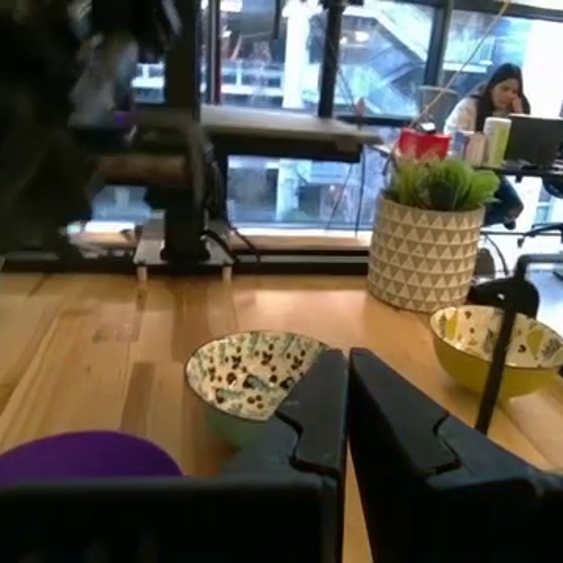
Q1. If the green plant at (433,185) were shoved to the right across the picture, would it head toward the middle or the edge?
A1. the edge

Q2. Within the frame, could more equal-width items be lined up side by side to the left of the green plant than to its right?
A2. yes

